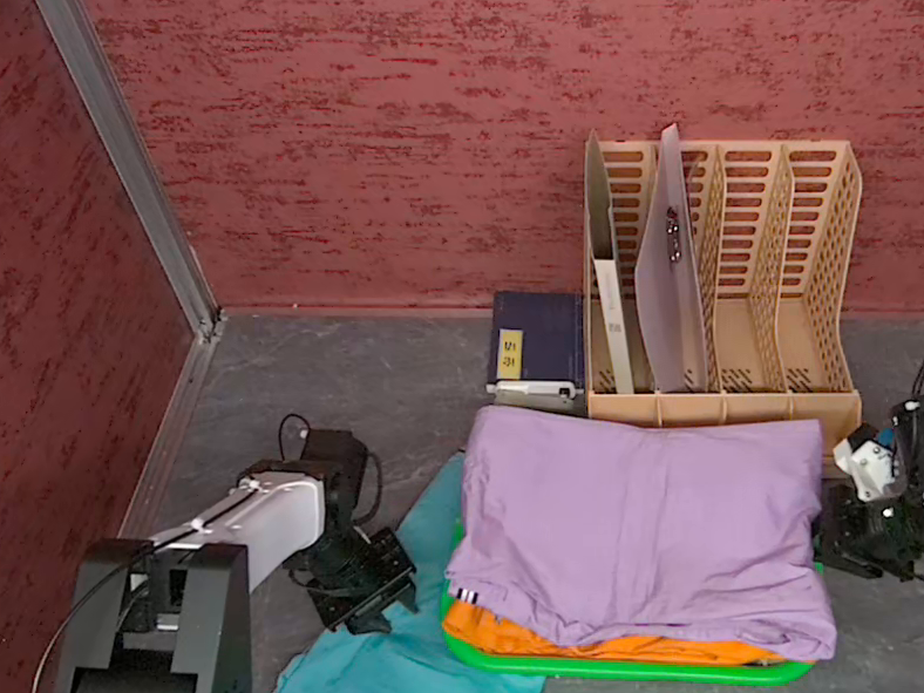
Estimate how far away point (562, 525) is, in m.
0.865
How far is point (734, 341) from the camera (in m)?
1.202
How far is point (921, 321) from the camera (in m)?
1.233
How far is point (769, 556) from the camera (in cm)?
83.2
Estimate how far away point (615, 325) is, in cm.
92.9
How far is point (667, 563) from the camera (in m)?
0.859
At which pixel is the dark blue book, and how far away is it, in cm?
(535, 334), 120.1 cm
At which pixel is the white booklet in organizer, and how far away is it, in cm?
(613, 321), 92.4 cm
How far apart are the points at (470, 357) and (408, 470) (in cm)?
20.3
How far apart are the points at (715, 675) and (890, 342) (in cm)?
62.8
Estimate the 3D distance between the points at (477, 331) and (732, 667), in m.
0.618
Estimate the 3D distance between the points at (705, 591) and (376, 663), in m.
0.352
